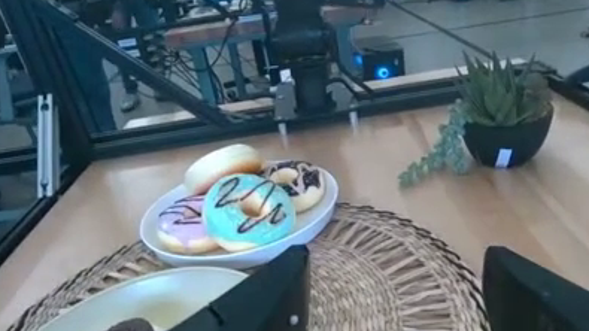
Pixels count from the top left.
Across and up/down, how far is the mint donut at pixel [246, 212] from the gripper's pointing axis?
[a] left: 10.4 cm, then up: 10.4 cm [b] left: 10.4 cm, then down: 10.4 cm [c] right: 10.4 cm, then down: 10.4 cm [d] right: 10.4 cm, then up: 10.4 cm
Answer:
b
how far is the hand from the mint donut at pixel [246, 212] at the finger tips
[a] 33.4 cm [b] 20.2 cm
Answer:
a
